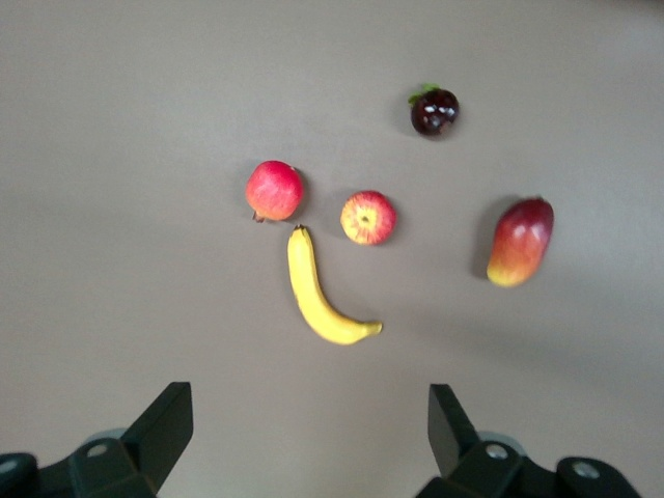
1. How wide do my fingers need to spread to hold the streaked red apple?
71 mm
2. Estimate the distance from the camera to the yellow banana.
572 mm
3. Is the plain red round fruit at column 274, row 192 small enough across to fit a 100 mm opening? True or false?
true
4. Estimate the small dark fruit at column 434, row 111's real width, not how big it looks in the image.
61 mm
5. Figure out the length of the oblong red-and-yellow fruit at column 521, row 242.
118 mm
